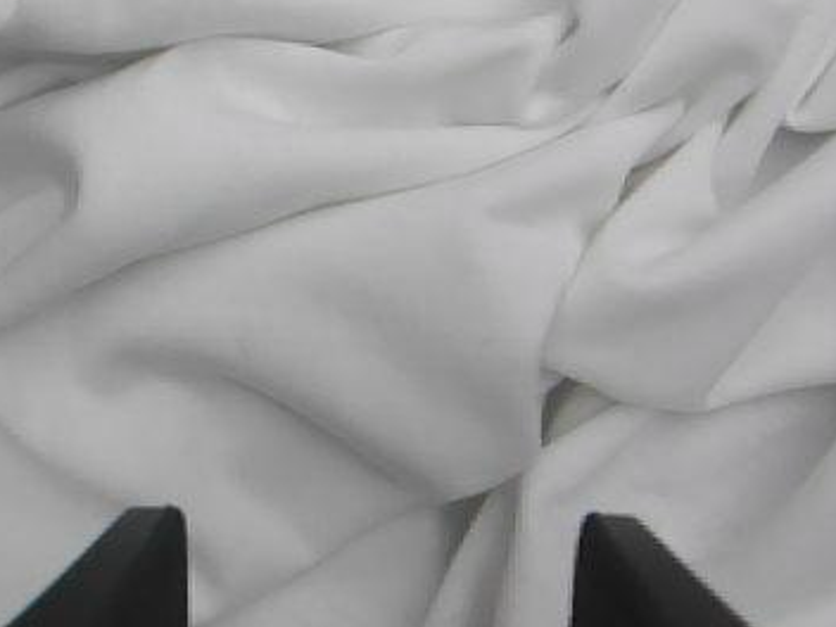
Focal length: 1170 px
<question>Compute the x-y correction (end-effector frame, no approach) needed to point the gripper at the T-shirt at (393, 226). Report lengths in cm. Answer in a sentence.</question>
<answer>The alignment correction needed for the T-shirt at (393, 226) in the end effector's frame is 0.4 cm right and 0.3 cm up.</answer>
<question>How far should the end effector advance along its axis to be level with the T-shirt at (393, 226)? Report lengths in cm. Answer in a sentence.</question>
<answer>The forward distance from the fingertips along the tool axis to the T-shirt at (393, 226) is 11.7 cm.</answer>
